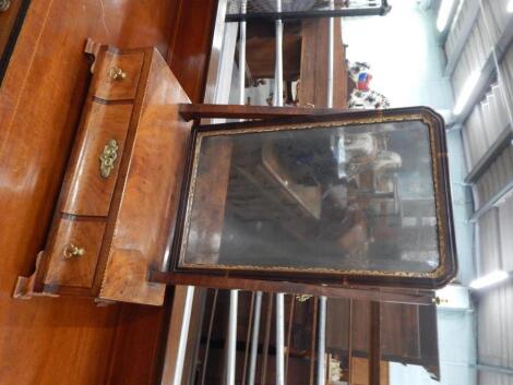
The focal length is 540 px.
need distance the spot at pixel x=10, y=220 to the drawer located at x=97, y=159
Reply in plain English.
Best guess: 15.6cm.
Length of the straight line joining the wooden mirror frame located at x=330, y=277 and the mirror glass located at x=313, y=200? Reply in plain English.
It's about 16.0cm.
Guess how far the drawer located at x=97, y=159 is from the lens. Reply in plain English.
Estimated at 84.1cm.
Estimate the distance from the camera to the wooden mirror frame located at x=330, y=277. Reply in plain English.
The wooden mirror frame located at x=330, y=277 sits about 84.6cm away.
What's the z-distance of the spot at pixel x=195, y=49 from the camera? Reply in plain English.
Maybe 125.1cm.
